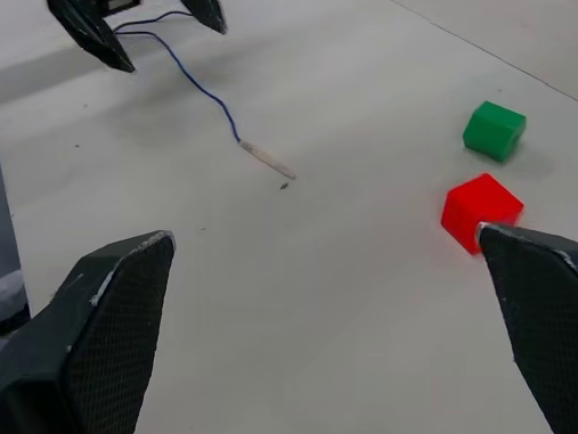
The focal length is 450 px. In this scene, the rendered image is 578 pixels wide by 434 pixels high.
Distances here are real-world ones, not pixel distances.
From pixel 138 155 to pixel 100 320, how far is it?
27.8cm

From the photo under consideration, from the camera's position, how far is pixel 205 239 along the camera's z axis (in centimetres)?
26.5

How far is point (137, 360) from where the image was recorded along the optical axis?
0.260 feet

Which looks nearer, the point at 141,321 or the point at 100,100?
the point at 141,321

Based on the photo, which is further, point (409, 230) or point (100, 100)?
point (100, 100)

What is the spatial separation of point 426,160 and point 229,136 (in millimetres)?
141

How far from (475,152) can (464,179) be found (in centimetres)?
3.0

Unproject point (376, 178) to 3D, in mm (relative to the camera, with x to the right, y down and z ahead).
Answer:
(56, -25, 287)

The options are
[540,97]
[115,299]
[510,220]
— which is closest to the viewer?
[115,299]

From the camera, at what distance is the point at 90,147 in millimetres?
334

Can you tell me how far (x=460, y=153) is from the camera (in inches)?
11.75

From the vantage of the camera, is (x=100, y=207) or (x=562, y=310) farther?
(x=100, y=207)

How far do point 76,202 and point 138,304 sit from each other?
0.25 metres

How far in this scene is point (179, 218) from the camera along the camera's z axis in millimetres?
279

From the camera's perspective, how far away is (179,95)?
1.206ft

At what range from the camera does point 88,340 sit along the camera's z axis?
0.06 meters

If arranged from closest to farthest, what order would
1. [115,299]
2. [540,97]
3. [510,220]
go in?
[115,299]
[510,220]
[540,97]

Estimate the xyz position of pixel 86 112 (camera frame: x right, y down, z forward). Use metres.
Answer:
(-0.168, -0.087, 0.364)

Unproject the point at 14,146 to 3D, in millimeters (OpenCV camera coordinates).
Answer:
(-215, -55, 343)

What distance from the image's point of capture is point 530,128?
315mm

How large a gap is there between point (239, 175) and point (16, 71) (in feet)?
0.93

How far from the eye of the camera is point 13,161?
1.087ft
